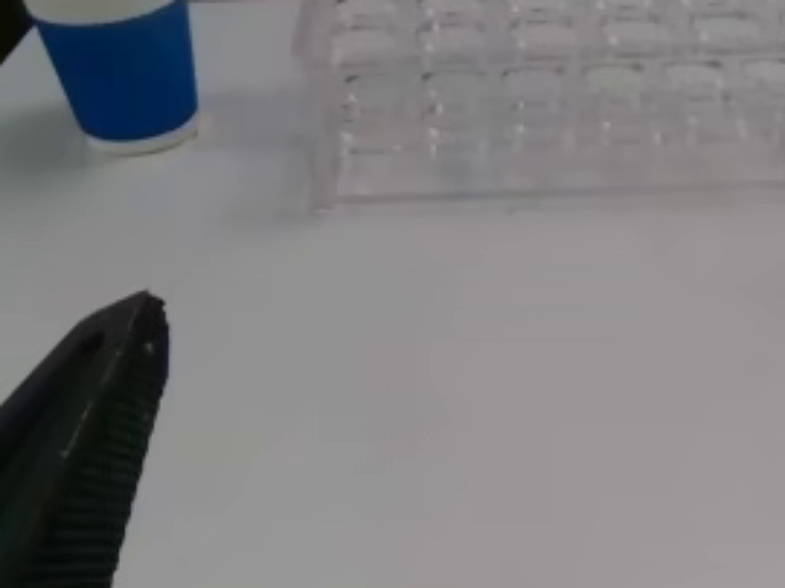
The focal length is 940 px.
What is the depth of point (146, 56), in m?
0.422
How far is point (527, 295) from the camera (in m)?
0.360
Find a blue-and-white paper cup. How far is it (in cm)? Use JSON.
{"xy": [109, 16], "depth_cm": 40.3}
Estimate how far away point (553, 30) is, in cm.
38.6
